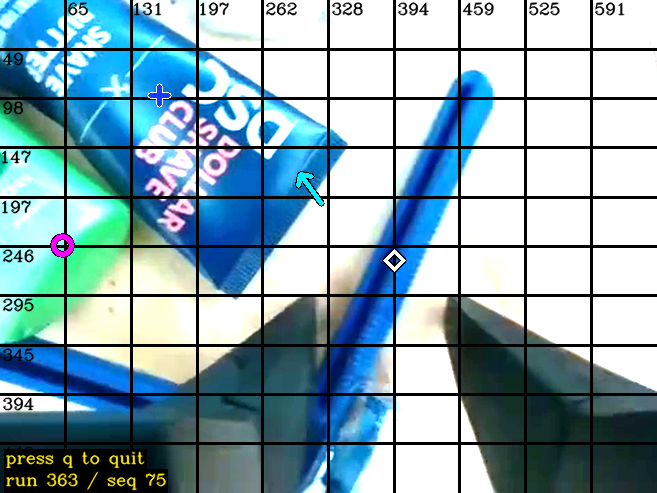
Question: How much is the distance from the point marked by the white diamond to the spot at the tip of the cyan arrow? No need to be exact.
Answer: The distance is about 29 mm.

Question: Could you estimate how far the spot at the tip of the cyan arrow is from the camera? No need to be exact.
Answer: 98 mm from the camera.

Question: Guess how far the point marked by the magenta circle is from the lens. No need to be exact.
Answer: 85 mm or so.

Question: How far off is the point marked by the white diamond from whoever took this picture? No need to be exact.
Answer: Around 102 mm.

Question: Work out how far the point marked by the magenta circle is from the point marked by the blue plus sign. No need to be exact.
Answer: About 34 mm.

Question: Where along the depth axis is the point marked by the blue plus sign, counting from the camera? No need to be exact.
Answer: 89 mm or so.

